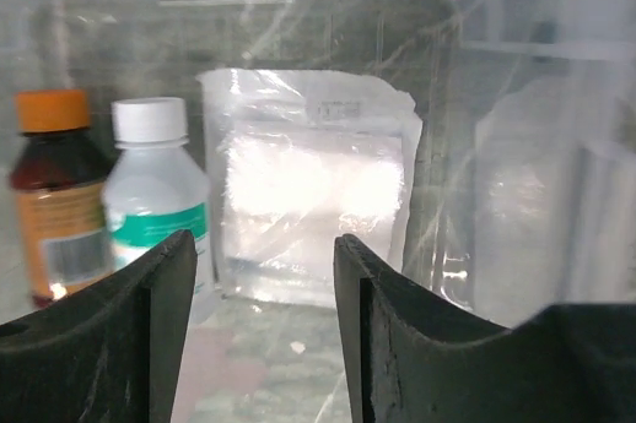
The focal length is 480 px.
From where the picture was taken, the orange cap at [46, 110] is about twenty centimetres away.
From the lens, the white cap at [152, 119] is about nineteen centimetres away.
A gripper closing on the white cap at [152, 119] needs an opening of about two centimetres.
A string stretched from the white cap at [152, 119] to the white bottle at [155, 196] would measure three centimetres.
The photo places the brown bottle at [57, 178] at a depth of twenty centimetres.
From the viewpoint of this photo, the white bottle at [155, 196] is nineteen centimetres away.
